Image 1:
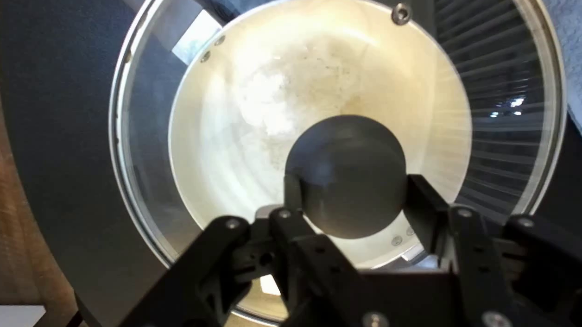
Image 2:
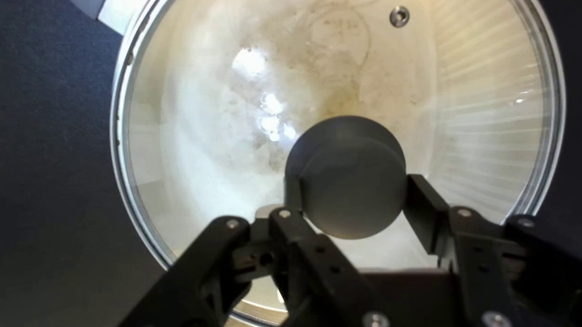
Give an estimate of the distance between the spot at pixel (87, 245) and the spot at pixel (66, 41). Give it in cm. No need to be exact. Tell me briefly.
roughly 18cm
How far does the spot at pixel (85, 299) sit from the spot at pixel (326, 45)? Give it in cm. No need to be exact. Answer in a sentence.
They're about 33cm apart.
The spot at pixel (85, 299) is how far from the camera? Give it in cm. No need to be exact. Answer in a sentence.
The camera is 33cm from the spot at pixel (85, 299).
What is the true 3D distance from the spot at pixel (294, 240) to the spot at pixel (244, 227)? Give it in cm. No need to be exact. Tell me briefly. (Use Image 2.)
About 2cm, straight-line.
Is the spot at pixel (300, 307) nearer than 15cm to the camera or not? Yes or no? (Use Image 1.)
yes
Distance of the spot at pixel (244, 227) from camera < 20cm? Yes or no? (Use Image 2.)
yes
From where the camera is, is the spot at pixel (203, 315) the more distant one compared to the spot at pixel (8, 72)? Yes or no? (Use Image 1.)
no
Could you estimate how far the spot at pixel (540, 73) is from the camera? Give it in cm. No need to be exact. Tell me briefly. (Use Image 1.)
20cm, roughly.
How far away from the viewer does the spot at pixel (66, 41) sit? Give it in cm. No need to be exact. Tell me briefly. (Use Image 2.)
Estimated at 25cm.
